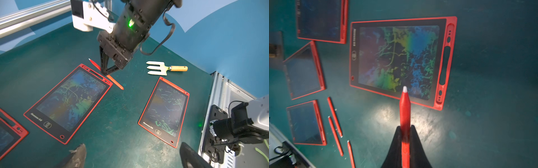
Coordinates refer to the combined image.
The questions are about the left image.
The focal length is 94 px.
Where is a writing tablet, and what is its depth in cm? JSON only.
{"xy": [68, 102], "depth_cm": 29.0}
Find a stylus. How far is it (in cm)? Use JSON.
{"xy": [115, 82], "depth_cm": 35.1}
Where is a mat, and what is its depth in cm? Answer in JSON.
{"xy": [116, 116], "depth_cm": 30.3}
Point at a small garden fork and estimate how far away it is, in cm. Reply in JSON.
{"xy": [160, 68], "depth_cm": 42.2}
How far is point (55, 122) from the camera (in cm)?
26.1
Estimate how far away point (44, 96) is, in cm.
28.2
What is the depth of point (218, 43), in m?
0.420
